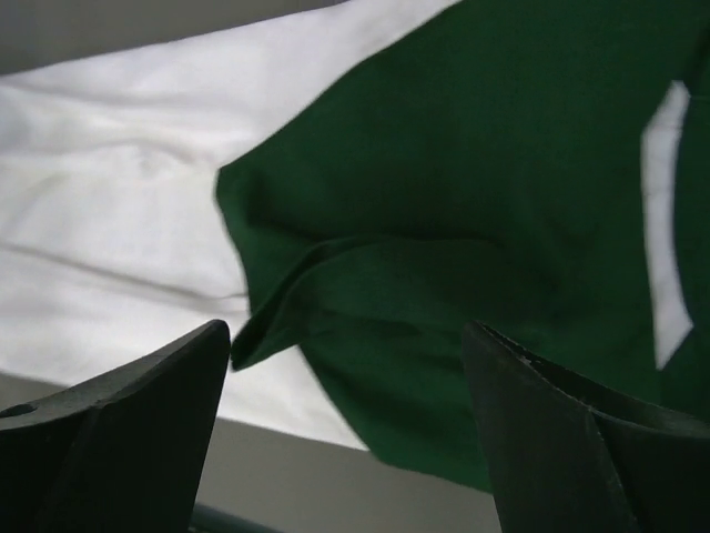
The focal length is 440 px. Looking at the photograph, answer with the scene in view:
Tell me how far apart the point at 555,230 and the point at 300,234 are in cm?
14.9

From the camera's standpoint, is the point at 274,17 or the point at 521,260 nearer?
the point at 521,260

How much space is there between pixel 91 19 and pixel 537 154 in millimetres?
335

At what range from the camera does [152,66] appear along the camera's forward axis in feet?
1.01

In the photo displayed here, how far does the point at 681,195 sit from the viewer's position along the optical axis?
213mm

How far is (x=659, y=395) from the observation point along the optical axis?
0.721 feet

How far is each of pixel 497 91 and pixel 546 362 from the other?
0.18m

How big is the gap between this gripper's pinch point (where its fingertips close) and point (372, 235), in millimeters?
118

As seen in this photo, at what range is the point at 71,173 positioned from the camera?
342mm

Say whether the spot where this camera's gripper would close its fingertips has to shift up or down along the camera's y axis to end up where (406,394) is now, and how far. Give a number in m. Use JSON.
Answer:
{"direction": "down", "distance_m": 0.054}

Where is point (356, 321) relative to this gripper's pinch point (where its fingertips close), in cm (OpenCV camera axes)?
(0.5, 1.1, 11.7)

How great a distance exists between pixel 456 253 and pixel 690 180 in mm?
118

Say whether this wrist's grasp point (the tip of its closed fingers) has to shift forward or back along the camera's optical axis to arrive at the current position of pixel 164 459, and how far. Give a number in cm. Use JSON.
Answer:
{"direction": "back", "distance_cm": 5.2}

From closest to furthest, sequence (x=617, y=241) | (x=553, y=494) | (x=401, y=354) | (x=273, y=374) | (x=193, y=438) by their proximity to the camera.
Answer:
(x=553, y=494), (x=193, y=438), (x=617, y=241), (x=401, y=354), (x=273, y=374)

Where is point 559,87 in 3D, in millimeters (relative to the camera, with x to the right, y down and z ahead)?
(106, -95, 223)

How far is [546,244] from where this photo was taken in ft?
0.76

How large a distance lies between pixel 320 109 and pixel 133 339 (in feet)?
0.73

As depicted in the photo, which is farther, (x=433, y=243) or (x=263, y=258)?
(x=263, y=258)

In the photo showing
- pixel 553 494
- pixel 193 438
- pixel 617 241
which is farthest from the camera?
pixel 617 241

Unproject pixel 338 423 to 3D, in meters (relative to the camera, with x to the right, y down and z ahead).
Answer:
(-0.010, 0.100, 0.284)

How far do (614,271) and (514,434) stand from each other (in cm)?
15.9

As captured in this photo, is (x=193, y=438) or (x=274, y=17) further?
(x=274, y=17)

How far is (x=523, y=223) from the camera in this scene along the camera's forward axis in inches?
9.24

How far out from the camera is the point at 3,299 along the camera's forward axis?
37.7cm

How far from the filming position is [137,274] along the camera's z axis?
32.8 centimetres

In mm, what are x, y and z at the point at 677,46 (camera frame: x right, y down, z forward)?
(154, -107, 205)

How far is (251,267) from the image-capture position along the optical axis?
0.948ft
